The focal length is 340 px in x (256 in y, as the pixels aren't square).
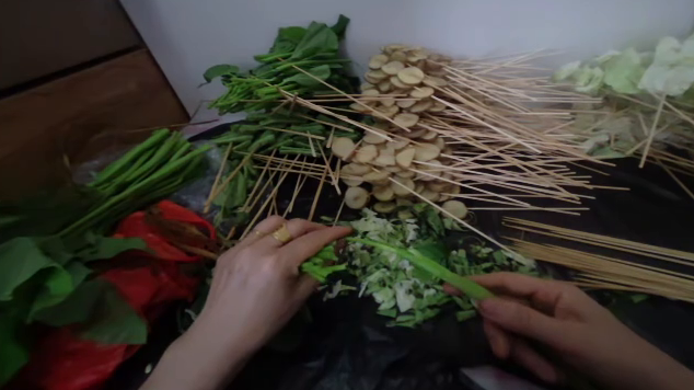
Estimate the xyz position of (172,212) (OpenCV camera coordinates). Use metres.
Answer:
(-0.201, 0.022, 0.434)

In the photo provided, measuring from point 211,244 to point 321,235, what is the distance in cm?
16.3

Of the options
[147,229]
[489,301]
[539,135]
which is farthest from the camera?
[147,229]

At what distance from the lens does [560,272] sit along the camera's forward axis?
34.3 cm

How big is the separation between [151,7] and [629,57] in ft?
2.362

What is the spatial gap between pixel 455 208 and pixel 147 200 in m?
0.381

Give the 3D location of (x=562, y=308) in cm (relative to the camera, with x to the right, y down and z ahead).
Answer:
(14.6, 9.9, 23.7)

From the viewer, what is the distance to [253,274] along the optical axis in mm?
257

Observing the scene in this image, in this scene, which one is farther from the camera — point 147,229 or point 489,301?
point 147,229

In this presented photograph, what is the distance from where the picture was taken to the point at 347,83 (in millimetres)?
543

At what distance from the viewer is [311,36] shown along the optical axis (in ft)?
1.533

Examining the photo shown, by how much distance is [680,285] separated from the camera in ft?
1.029

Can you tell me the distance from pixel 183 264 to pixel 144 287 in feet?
0.128

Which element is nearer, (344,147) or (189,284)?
(189,284)

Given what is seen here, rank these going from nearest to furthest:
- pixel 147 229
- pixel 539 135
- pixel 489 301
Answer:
pixel 489 301
pixel 539 135
pixel 147 229

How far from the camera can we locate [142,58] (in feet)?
1.916

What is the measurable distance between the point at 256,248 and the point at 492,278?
0.174 metres

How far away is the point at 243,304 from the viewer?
0.255 m

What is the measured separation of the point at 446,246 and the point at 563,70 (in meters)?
0.359

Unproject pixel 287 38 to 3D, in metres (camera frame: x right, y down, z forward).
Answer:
(-0.089, -0.309, 0.475)

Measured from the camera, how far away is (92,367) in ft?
1.029

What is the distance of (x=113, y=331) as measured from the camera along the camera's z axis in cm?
32.6
